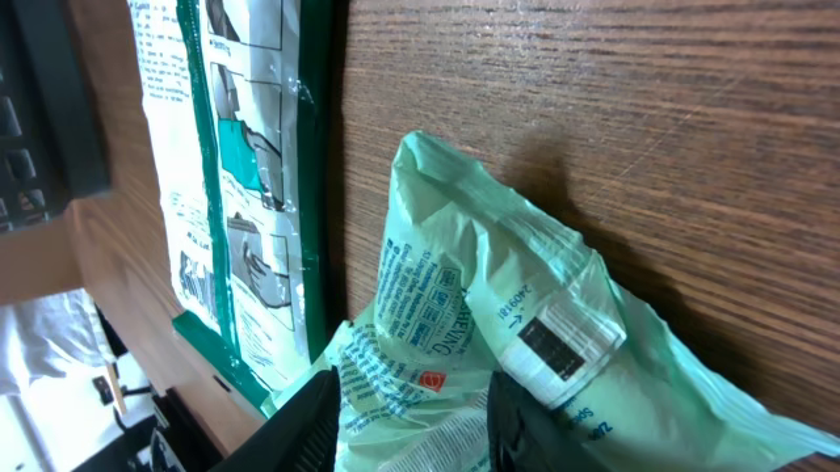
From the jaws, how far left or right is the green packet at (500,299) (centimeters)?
right by 1.6
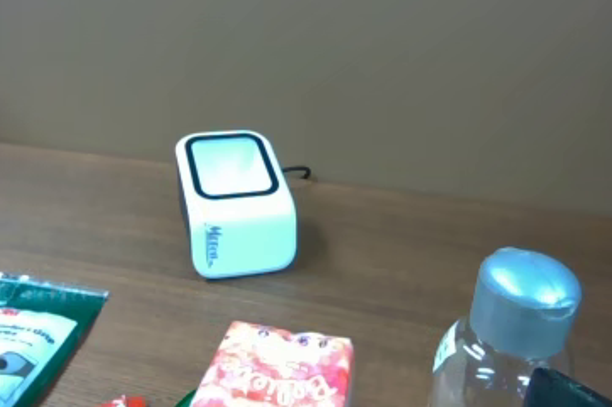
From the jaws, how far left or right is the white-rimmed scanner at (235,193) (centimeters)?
left by 2.1
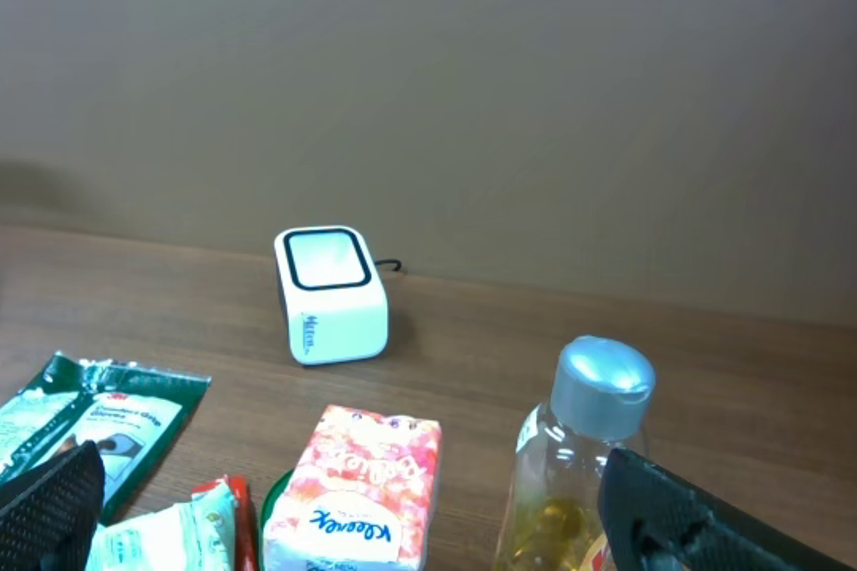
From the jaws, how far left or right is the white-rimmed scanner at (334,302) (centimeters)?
left by 1.8
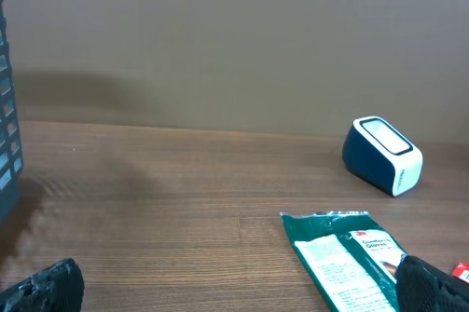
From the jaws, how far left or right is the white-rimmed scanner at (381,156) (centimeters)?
right by 21.8
